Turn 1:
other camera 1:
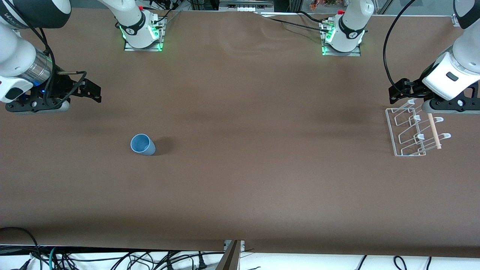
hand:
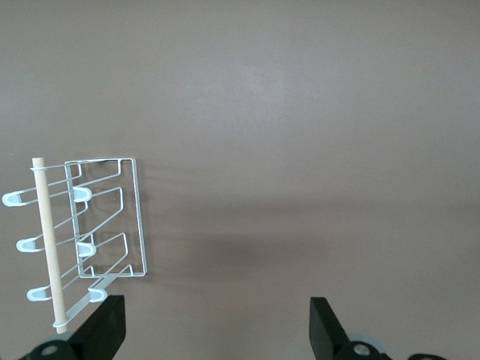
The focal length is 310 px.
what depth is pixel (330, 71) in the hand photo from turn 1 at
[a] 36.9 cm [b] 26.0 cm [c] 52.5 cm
c

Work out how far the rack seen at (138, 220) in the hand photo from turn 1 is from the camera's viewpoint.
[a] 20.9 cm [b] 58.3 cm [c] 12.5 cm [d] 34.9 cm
b

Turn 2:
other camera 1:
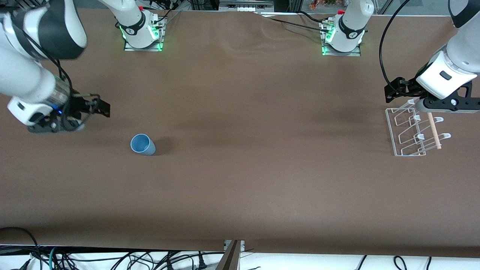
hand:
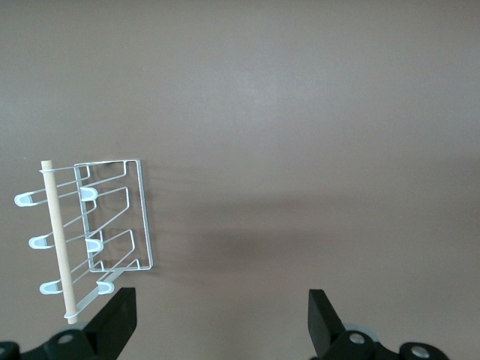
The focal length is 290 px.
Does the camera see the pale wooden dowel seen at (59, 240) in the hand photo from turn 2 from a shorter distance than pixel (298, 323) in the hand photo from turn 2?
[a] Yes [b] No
a

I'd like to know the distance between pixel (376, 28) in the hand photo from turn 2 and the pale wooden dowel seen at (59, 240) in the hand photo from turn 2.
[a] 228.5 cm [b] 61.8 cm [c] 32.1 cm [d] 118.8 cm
b

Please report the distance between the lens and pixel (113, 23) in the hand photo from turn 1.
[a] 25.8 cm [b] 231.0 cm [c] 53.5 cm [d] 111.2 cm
c

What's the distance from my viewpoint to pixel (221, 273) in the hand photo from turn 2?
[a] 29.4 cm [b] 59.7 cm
b

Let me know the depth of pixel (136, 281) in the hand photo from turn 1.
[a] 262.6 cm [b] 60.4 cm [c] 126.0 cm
b

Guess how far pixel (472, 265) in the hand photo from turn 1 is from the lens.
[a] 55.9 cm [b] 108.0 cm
a

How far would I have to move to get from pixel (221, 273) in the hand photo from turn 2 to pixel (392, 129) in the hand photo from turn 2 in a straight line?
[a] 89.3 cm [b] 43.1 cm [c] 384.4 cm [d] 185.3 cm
b

